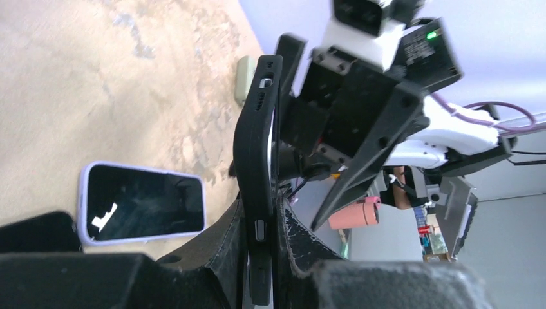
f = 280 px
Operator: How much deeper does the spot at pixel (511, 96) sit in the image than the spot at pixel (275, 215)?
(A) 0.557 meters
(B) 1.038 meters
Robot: A
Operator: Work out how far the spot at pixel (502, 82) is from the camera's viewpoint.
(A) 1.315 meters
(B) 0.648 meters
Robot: B
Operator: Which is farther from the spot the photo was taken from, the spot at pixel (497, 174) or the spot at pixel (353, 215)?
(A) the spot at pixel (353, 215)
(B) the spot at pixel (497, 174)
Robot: B
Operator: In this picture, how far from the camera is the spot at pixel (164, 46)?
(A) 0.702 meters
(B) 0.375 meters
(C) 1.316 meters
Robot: B
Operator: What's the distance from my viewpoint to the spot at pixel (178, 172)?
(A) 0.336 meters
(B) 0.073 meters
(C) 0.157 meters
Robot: A
